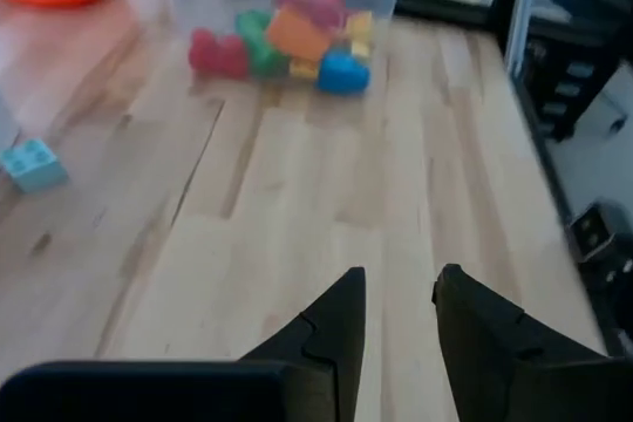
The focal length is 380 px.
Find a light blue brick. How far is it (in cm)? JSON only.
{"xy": [32, 165], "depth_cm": 29.9}
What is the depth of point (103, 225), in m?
0.298
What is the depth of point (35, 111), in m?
0.358
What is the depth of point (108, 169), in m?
0.332
